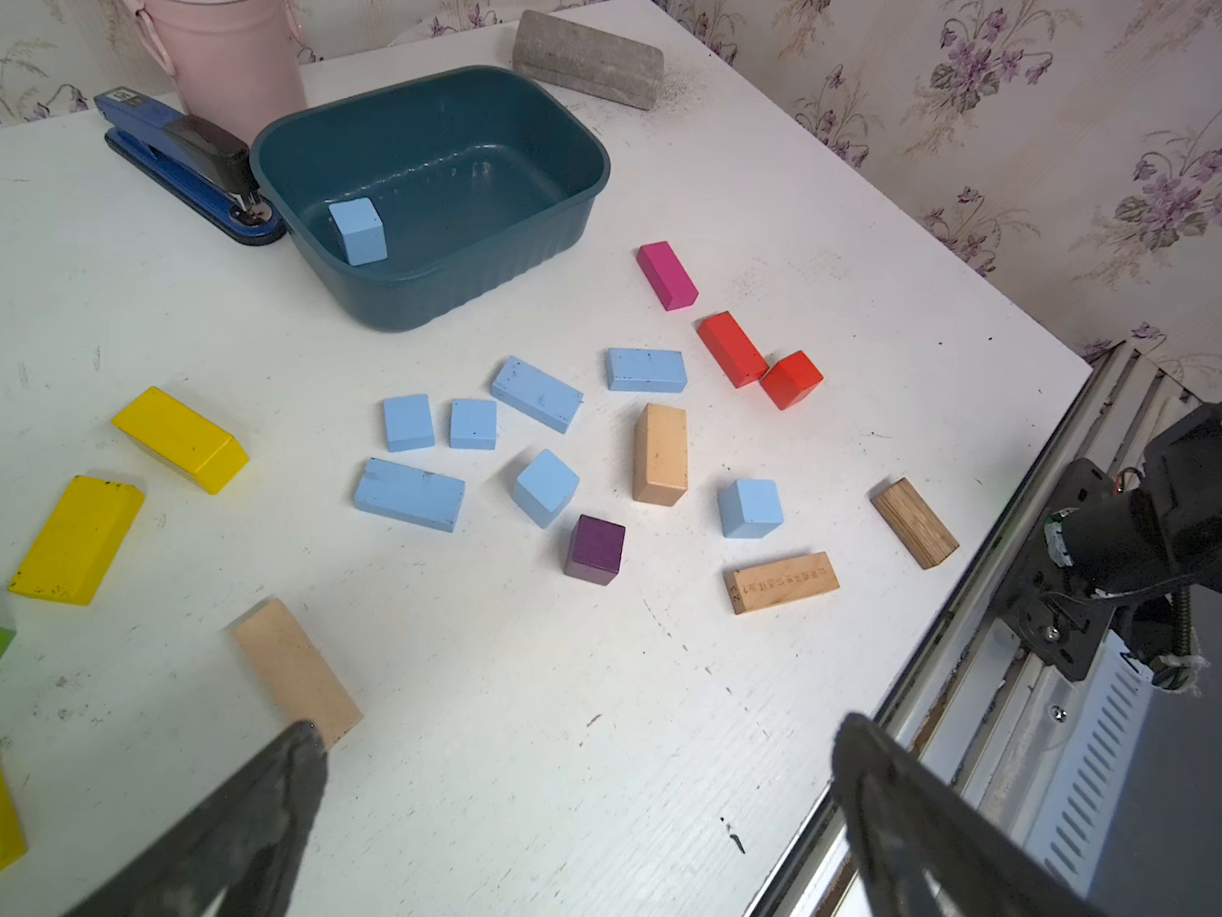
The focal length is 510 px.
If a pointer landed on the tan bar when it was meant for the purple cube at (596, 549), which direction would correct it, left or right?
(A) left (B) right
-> (B) right
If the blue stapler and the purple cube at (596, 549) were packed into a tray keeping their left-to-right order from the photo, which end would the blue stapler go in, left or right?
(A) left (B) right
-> (A) left
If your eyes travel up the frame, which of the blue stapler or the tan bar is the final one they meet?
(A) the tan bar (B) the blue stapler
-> (B) the blue stapler
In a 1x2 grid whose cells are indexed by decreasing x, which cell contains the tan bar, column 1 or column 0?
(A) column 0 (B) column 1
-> (B) column 1
